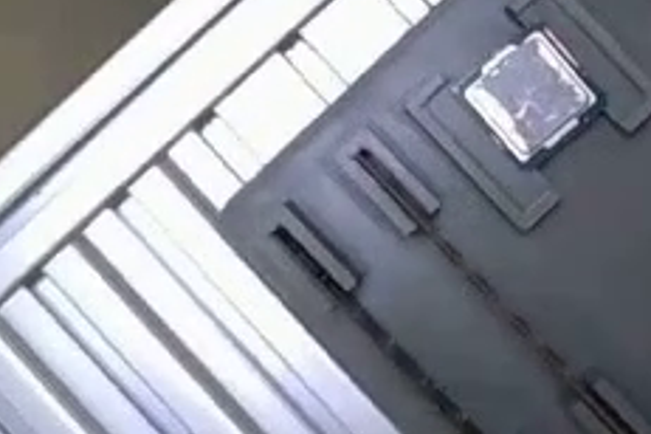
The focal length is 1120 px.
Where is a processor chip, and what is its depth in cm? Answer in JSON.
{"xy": [528, 94], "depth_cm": 36.0}
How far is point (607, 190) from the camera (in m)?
0.371
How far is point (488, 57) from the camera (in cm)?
36.2
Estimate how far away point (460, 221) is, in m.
0.370
